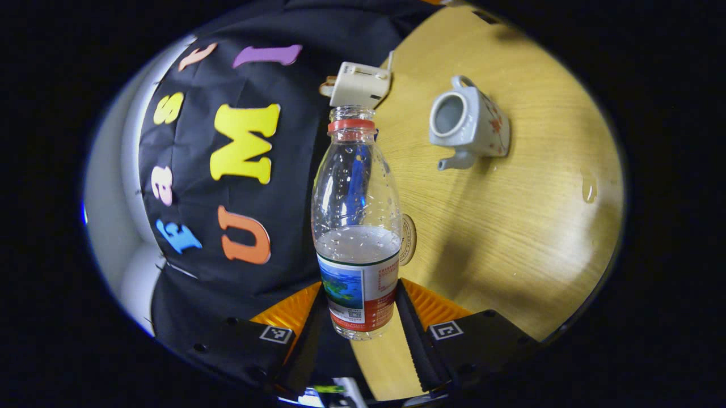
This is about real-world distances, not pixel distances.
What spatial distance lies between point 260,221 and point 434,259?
65.3 centimetres

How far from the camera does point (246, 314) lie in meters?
0.607

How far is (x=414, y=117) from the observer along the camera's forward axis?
28.1 cm

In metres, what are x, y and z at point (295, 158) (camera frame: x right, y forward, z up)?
(-0.224, 0.561, 0.191)

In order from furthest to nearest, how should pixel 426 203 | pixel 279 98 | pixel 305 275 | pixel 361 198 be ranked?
pixel 305 275 → pixel 279 98 → pixel 426 203 → pixel 361 198

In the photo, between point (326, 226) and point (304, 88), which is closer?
point (326, 226)

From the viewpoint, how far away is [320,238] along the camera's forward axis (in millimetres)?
107

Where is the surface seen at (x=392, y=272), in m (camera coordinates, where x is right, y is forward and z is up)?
(0.021, 0.114, -0.049)

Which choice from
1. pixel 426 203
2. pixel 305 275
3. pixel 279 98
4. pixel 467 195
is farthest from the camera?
pixel 305 275

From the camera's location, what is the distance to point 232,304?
62.5 centimetres

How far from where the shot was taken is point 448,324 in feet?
0.215

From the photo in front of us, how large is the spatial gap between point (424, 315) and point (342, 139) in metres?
0.129

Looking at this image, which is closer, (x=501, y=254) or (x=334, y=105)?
(x=501, y=254)

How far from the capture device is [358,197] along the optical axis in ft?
0.323

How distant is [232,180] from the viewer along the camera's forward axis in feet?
1.818

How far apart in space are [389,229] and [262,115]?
0.652 meters

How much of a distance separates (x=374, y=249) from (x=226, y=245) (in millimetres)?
836

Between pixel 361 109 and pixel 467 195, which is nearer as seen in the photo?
pixel 361 109

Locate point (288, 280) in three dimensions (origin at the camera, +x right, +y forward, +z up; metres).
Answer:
(-0.348, 0.743, -0.385)

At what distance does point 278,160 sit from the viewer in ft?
1.820

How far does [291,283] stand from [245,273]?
237mm

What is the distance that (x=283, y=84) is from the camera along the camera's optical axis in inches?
18.13

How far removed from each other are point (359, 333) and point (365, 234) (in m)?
0.102
